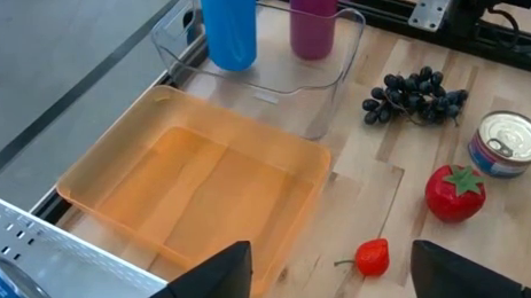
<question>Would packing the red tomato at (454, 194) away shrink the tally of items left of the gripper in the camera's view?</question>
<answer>no</answer>
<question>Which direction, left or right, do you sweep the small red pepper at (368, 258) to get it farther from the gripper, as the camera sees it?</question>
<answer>right</answer>
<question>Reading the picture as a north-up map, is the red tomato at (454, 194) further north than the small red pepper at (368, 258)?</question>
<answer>yes</answer>
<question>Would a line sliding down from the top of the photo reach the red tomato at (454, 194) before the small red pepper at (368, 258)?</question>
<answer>yes</answer>
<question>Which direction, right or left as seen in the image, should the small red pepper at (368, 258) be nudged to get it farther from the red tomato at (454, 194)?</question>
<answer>left</answer>
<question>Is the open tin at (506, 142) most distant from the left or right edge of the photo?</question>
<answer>left</answer>
